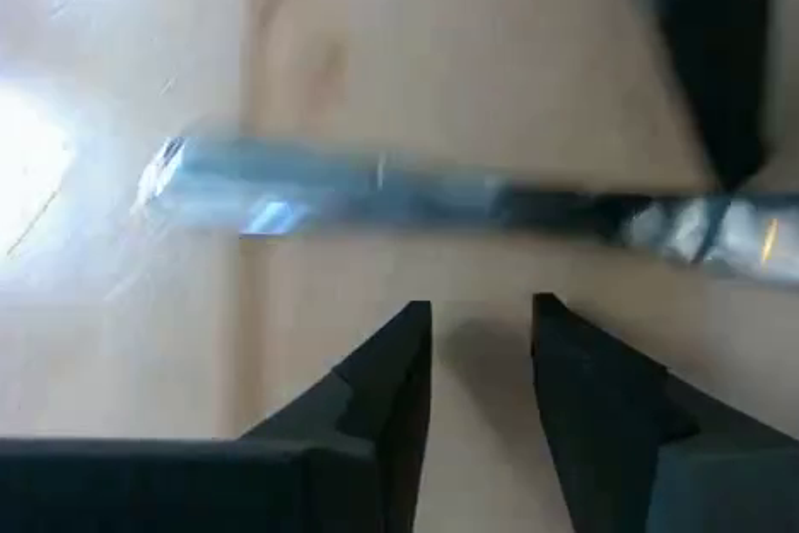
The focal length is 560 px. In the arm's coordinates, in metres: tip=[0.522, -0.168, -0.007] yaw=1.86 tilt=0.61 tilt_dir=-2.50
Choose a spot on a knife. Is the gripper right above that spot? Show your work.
Knife: pixel (448, 209)
Spot straight below the gripper: (485, 327)
Offset right in the picture ≈ -0.005 m
Offset up in the picture ≈ 0.022 m
Picture right, in the arm's axes = (cos(yaw), sin(yaw)) = (cos(1.86), sin(1.86)) = (-0.285, 0.958)
Picture up, in the arm's axes = (-sin(yaw), cos(yaw)) = (-0.958, -0.285)
Move = offset right × picture right + offset up × picture up = -0.005 × (-0.285, 0.958) + 0.022 × (-0.958, -0.285) = (-0.020, -0.011) m
Target = tip + move = (0.522, -0.168) + (-0.020, -0.011) = (0.502, -0.179) m
Distance to move = √((-0.020)² + (-0.011)²) = 0.023 m
Lined up (within 0.02 m)? 0.023 ≥ 0.02, so no
